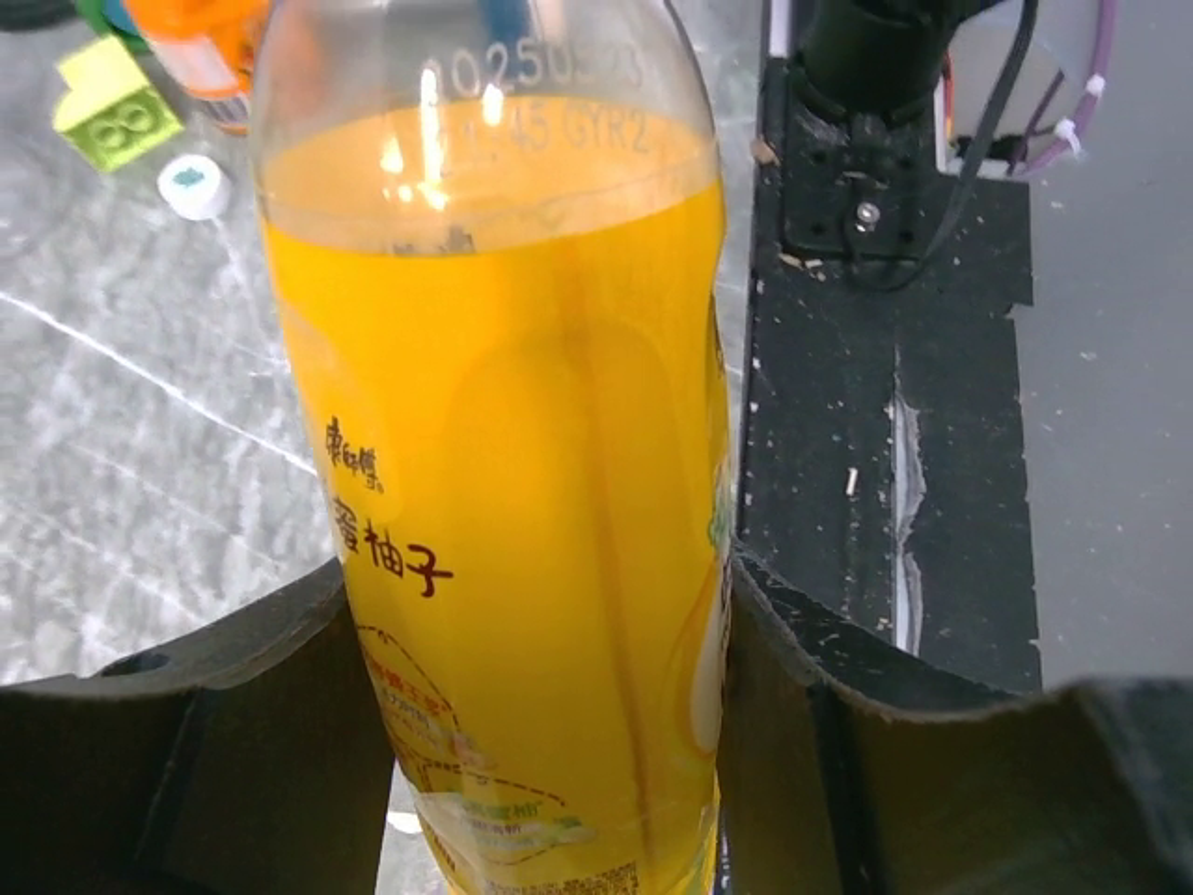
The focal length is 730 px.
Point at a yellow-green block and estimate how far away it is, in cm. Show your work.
Pixel: (114, 116)
Endpoints: (64, 137), (143, 78)
Size in the image = √((143 − 64)² + (137 − 78)²) = 99 px
Actual size ≈ 4.7 cm
Depth = focal length × actual size / size in the image = 730 × 4.7 / 99 = 34.7 cm
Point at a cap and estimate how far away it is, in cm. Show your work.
Pixel: (192, 181)
Endpoints: (171, 162), (221, 212)
Size in the image = √((221 − 171)² + (212 − 162)²) = 71 px
Actual size ≈ 3.4 cm
Depth = focal length × actual size / size in the image = 730 × 3.4 / 71 = 35.0 cm
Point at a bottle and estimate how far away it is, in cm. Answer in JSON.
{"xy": [487, 176], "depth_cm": 5.4}
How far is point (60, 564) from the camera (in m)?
0.308
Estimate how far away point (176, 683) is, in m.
0.068
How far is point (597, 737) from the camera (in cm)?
8.6
